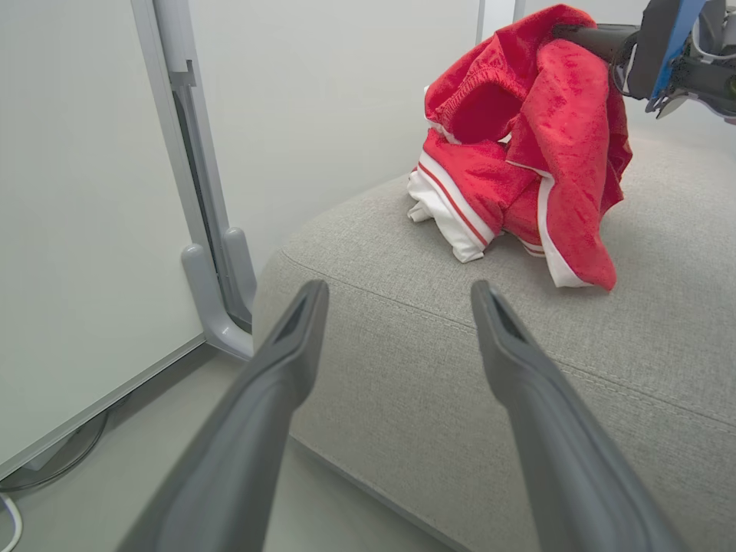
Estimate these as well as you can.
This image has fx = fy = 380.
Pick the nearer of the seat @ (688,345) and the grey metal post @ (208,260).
the seat

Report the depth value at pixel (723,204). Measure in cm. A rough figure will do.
39 cm

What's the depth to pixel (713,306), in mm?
240 mm

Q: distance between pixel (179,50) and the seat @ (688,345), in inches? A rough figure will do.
26 in

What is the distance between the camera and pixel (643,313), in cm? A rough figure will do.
24 cm

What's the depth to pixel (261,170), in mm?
696 mm

